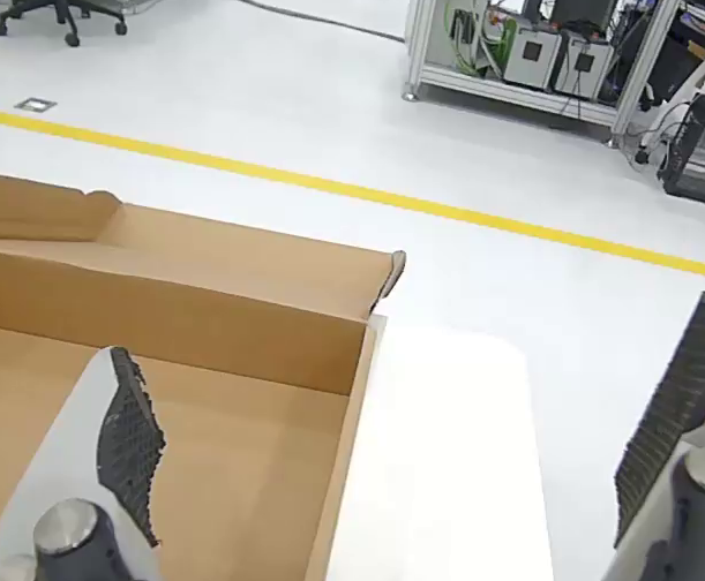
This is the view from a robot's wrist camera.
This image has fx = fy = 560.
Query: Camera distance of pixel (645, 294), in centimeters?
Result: 183.4
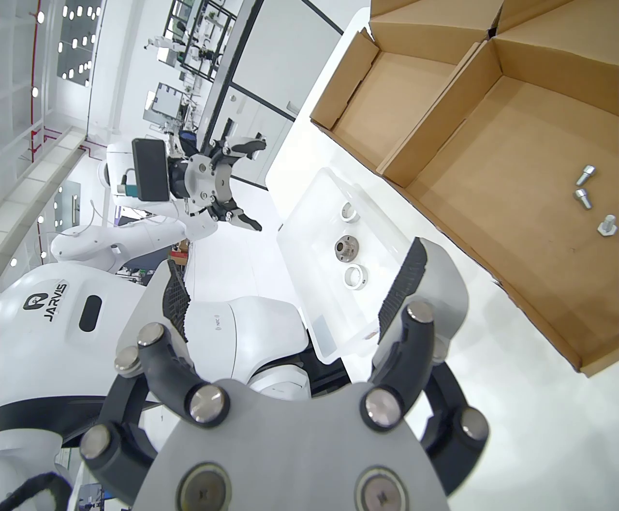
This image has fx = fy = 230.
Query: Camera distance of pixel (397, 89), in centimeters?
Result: 44.5
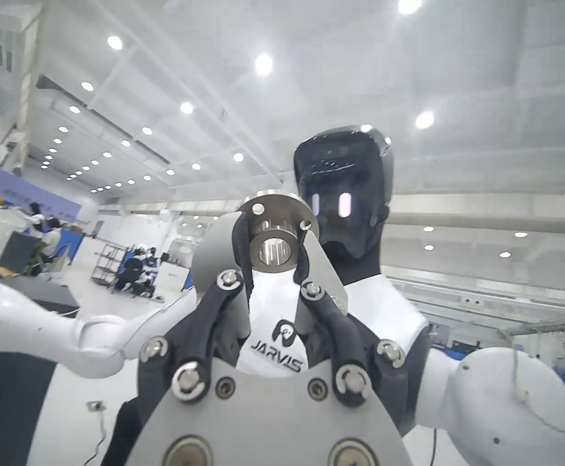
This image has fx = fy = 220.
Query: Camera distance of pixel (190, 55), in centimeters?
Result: 395.7
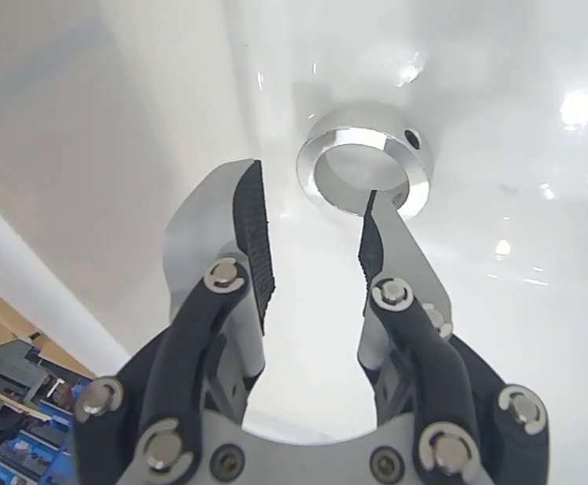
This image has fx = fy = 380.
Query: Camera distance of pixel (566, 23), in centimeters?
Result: 8.6
